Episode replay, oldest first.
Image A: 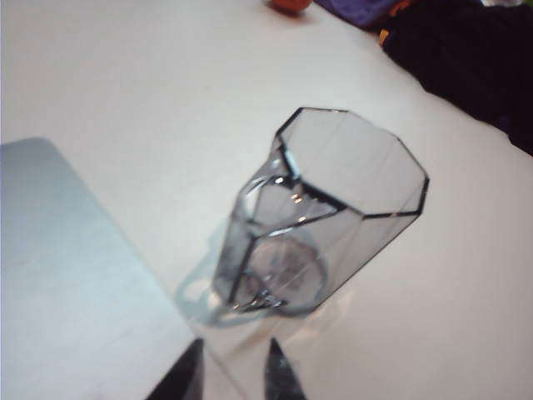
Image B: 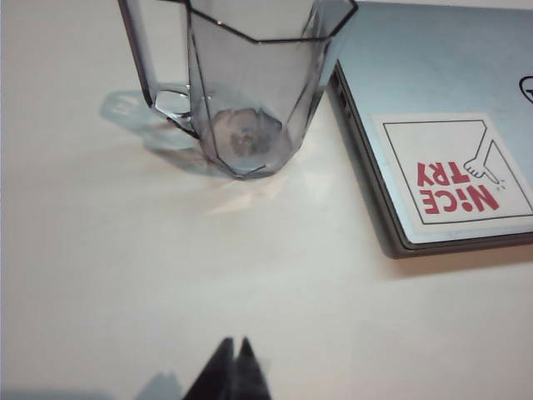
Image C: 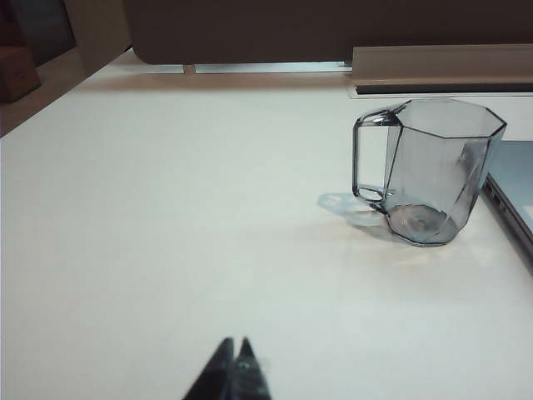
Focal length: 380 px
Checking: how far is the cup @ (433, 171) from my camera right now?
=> Roughly 278 mm.
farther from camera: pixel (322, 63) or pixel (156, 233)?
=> Looks like pixel (322, 63).
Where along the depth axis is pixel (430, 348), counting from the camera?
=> Around 242 mm.
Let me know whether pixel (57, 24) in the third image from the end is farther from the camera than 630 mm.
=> No
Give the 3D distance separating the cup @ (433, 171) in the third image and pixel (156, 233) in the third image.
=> Estimated: 241 mm.
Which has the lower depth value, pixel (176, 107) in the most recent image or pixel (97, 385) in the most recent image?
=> Pixel (97, 385) in the most recent image, I think.
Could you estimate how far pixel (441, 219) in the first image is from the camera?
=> Roughly 349 mm from the viewpoint.
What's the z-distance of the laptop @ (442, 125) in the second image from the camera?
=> Looks like 260 mm.
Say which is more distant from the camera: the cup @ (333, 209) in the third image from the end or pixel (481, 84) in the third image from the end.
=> Pixel (481, 84) in the third image from the end is further away.
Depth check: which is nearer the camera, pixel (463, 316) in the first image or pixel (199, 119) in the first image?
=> Pixel (463, 316) in the first image is nearer the lens.
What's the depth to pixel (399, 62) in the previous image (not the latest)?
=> Around 290 mm.
